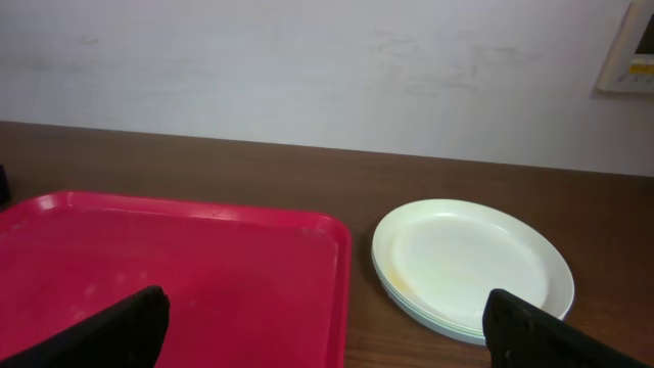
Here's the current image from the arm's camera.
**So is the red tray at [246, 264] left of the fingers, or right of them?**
Should be left.

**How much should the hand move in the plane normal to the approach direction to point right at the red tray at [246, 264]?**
Move 3.3 in to the left and 6.0 in down.

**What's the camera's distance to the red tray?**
Looks like 13.8 in.

